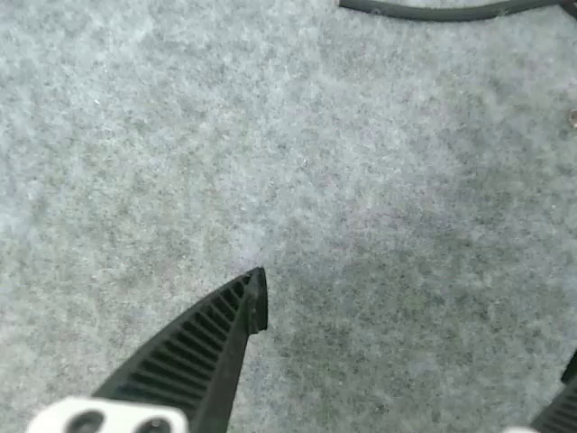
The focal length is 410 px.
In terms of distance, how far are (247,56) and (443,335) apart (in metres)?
0.116

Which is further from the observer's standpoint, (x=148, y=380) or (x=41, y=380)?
(x=41, y=380)

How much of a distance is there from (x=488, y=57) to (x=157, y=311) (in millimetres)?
144

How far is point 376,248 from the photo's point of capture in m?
0.137

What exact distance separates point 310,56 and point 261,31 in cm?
1.9

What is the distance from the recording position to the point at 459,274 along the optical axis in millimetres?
137

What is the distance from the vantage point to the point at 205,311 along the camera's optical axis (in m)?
0.099

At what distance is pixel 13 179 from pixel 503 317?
0.171 metres

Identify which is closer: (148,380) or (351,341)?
(148,380)

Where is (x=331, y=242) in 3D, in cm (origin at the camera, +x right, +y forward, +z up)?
(1.2, 13.7, -0.9)

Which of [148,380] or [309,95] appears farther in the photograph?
[309,95]

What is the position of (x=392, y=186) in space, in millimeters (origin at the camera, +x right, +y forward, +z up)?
(33, 139, 10)

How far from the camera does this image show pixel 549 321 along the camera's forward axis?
13.6 centimetres

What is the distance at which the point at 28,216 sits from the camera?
0.448 ft

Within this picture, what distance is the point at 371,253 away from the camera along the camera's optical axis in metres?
0.137

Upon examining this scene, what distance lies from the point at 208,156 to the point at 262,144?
19 millimetres

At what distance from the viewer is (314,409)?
132mm

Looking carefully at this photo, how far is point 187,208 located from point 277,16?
7.5 cm

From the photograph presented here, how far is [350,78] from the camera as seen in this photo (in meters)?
0.143

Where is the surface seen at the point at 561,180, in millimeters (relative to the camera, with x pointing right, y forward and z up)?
(92, 141, 12)

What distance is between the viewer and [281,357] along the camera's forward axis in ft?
0.437
